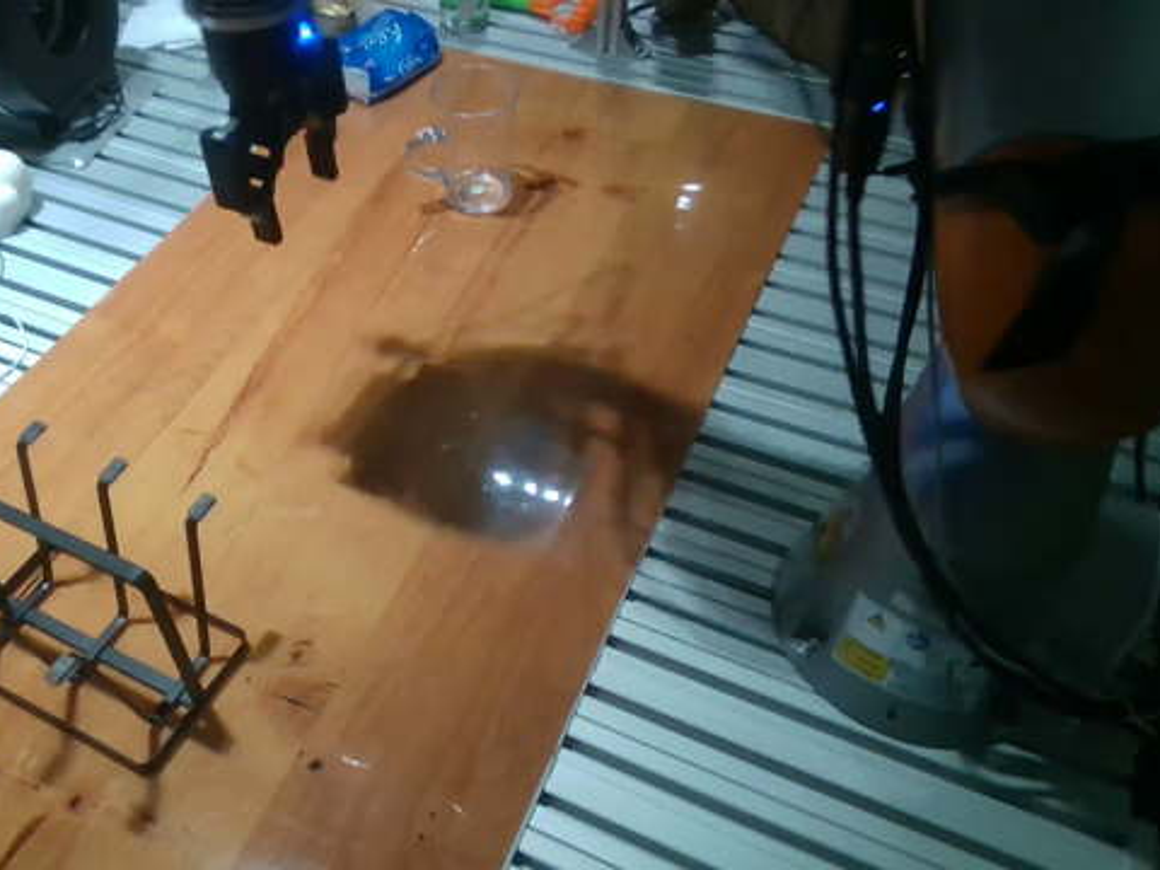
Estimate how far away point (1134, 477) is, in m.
0.520
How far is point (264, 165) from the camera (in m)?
0.768
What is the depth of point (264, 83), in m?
0.723
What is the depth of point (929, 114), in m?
0.507
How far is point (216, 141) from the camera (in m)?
0.729
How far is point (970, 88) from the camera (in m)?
0.482
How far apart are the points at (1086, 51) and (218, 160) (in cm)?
50.3
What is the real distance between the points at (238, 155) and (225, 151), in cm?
0.8
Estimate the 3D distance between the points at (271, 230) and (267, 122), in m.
0.082
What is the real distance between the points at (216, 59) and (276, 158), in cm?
7.7
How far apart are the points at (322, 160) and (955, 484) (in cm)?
50.0
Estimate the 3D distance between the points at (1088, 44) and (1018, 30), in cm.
2.7
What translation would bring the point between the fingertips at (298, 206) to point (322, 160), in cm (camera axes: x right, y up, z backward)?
1.7, 3.7, -0.8
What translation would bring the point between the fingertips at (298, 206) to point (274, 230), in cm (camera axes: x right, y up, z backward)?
-1.3, -2.5, 3.7
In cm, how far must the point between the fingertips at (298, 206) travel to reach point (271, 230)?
4.7
